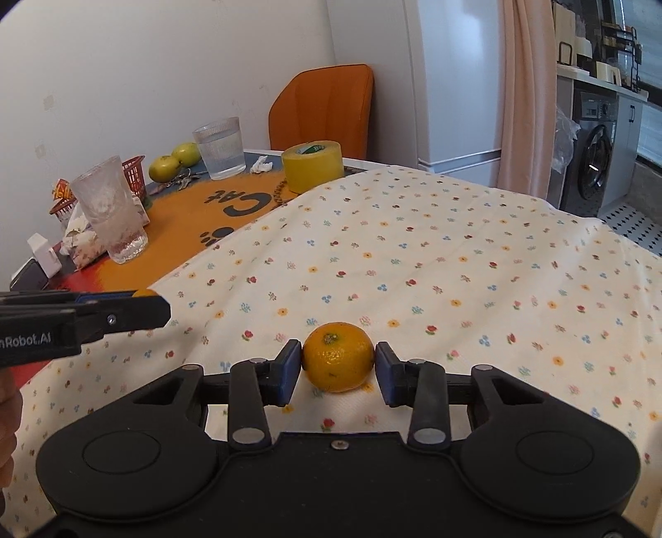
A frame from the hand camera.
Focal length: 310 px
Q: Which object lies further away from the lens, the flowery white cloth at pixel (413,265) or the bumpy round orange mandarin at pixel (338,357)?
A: flowery white cloth
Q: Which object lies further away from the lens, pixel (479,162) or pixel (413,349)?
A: pixel (479,162)
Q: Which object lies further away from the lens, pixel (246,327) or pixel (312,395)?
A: pixel (246,327)
